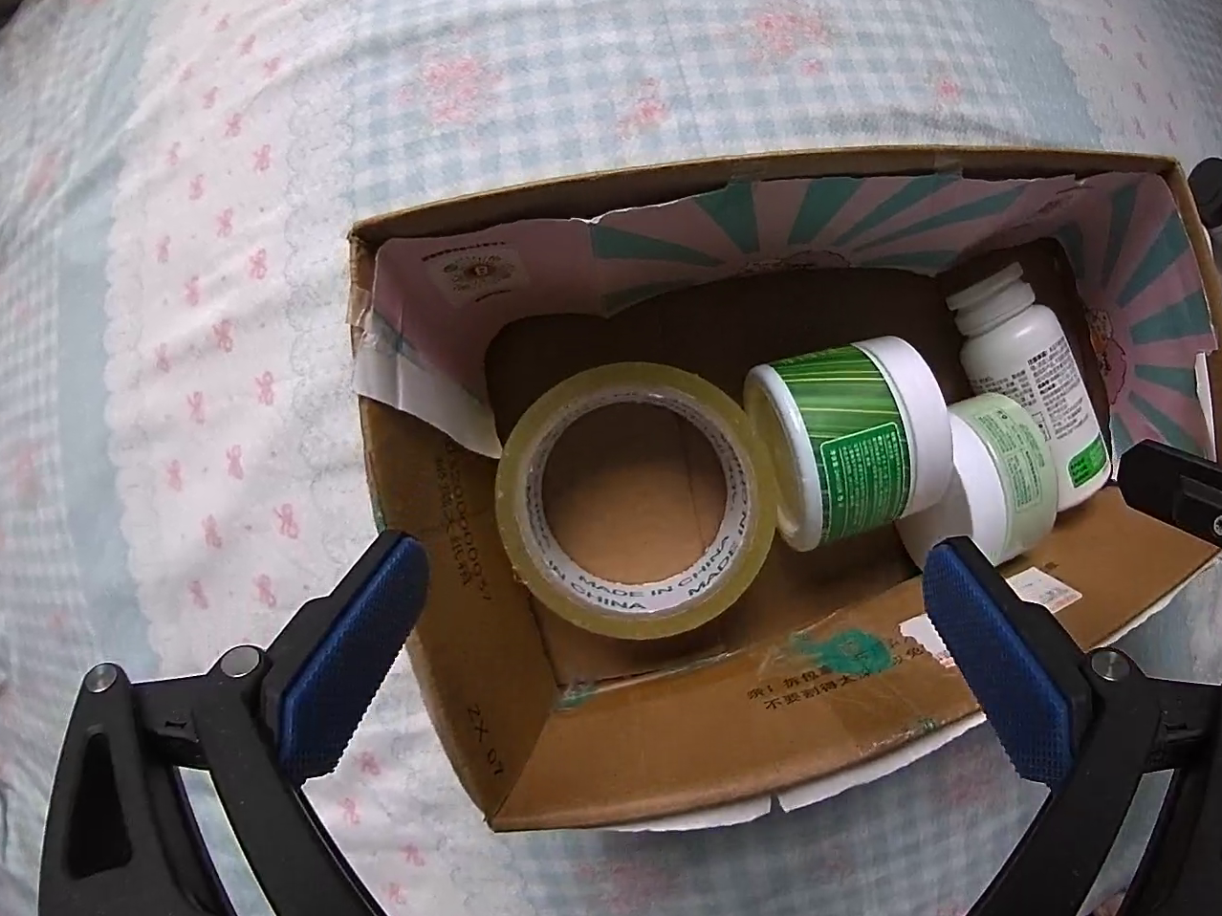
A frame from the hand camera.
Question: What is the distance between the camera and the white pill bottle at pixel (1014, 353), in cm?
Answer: Maybe 20.9 cm.

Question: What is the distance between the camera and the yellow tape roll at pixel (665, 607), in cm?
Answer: Maybe 18.6 cm.

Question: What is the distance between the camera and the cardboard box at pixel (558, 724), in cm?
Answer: Maybe 17.6 cm.

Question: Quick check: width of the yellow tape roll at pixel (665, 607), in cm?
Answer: About 9.1 cm, judging by the image.

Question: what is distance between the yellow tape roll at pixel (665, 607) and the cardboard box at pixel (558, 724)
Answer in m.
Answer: Somewhere around 0.059 m.

